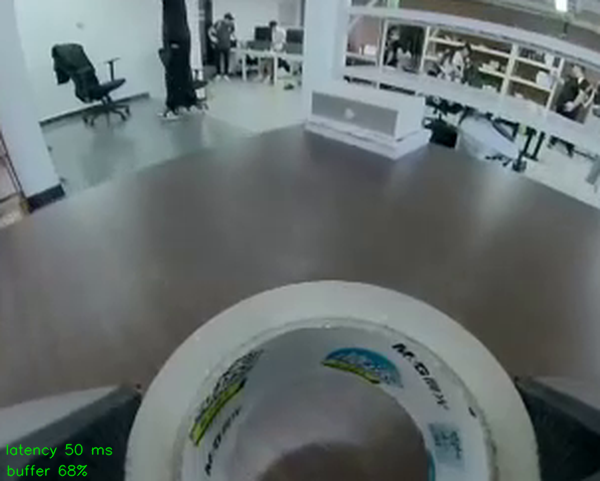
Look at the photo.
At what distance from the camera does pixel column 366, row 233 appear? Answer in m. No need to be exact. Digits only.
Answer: 0.41
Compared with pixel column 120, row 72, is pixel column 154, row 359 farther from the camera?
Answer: no
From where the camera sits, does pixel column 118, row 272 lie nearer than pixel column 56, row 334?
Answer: no
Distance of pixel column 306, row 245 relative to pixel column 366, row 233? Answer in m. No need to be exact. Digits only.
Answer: 0.09
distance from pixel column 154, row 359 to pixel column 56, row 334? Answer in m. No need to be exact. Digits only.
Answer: 0.12
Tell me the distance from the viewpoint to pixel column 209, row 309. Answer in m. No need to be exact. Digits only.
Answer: 0.30
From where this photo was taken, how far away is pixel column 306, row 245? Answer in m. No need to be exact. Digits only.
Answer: 0.39
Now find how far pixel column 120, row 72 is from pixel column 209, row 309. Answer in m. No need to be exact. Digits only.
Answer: 5.42
